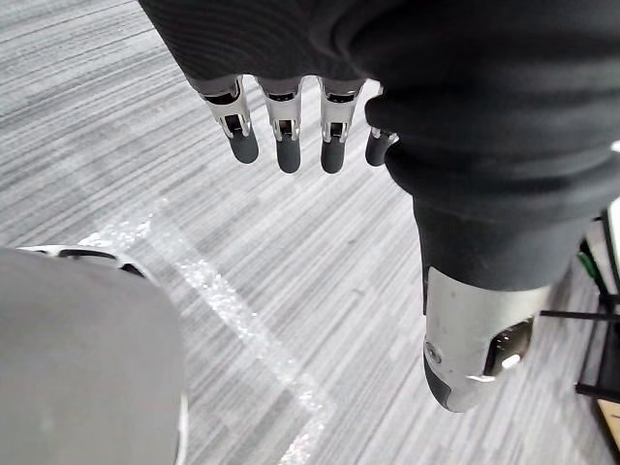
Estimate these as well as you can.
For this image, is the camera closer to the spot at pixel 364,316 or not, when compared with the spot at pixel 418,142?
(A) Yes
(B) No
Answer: (B)
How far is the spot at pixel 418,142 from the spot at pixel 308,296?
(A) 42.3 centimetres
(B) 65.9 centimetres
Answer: (B)
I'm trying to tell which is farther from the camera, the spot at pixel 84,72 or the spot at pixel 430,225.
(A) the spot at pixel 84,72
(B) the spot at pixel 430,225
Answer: (A)
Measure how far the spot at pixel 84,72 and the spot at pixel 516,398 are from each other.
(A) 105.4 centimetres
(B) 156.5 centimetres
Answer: (B)
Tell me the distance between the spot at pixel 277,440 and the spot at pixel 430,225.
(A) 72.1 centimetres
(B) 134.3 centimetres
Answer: (A)
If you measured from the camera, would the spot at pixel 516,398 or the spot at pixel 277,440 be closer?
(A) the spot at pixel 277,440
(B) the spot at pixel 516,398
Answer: (A)
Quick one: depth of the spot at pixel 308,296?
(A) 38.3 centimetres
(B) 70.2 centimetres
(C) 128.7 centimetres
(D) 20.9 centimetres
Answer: (B)
